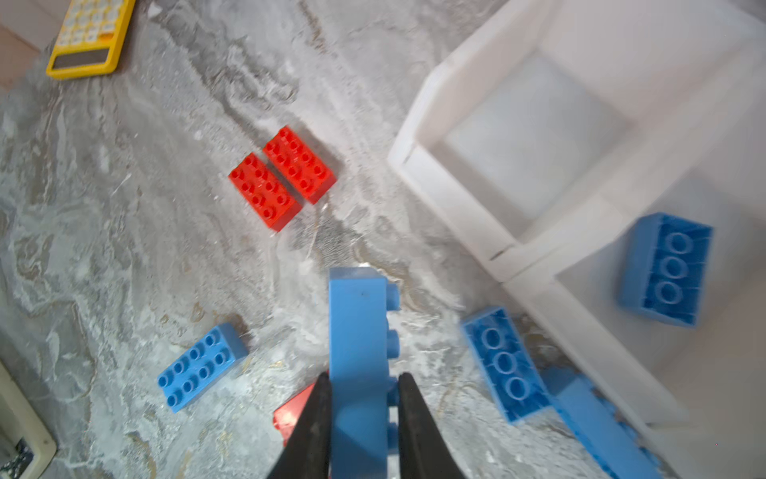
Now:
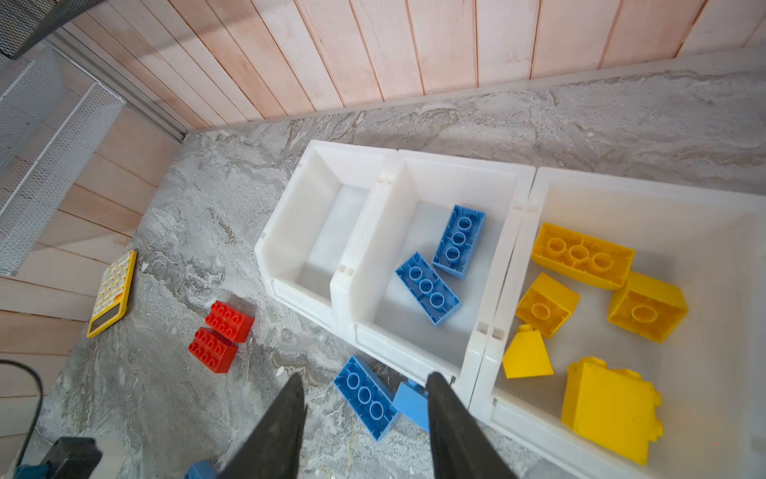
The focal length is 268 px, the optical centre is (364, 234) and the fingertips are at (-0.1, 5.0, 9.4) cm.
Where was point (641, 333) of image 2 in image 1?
out of view
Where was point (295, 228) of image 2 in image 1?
[472, 82]
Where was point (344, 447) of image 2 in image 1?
[435, 396]
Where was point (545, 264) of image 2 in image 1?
out of view
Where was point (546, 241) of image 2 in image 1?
out of view
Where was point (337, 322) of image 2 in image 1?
[522, 264]
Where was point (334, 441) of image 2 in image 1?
[422, 382]
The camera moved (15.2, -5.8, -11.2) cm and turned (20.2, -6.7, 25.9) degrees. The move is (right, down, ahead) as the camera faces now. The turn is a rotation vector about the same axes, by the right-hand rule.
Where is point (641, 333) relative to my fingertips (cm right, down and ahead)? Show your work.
Match in image 1: out of view, so can't triangulate
Depth ≈ 19.8 cm
Right of the camera ≈ 20.6 cm
Down from the camera ≈ 6.9 cm
From the fingertips = (right, down, depth) − fingertips = (20.6, 6.9, 19.8) − (-0.1, 5.0, 9.4) = (20.7, 1.9, 10.4) cm
Is that point where the fingertips would close? no
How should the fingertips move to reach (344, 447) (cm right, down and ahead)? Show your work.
Match in image 1: (435, 396)
Lens distortion: small
Corrected for the turn = (435, 396) rotated by (-20.2, 6.7, -25.9) degrees = (618, 498)
Disparity in x = 618 − 344 = 274 px
Pixels from centre = 618 − 364 = 254 px
Depth = (focal length × move right − pixels from centre × move ahead) / disparity = (268 × 15.2 − 254 × (-11.2)) / 274 = (4073.6 − (-2844.8)) / 274 = 6918.4 / 274 = 25.2 cm
Right of the camera ≈ -1.9 cm
Down from the camera ≈ 18.8 cm
From the fingertips = (right, down, depth) − fingertips = (-1.9, 18.8, 25.2) − (-0.1, 5.0, 9.4) = (-1.8, 13.8, 15.8) cm
Is that point where the fingertips would close? no
